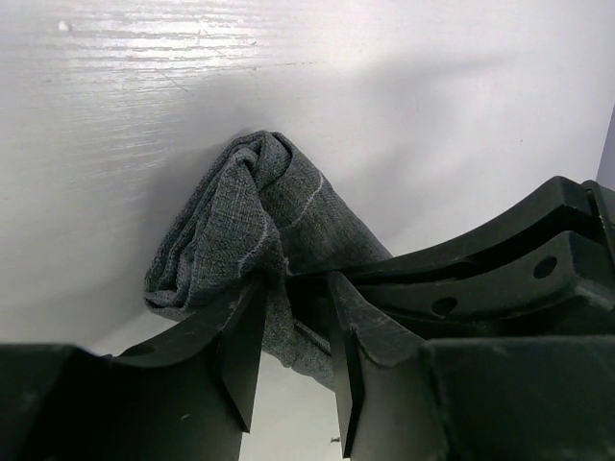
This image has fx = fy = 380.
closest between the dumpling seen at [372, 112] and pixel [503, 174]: no dumpling visible
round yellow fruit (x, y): no round yellow fruit visible
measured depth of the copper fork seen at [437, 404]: not in this picture
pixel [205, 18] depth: 0.130 meters
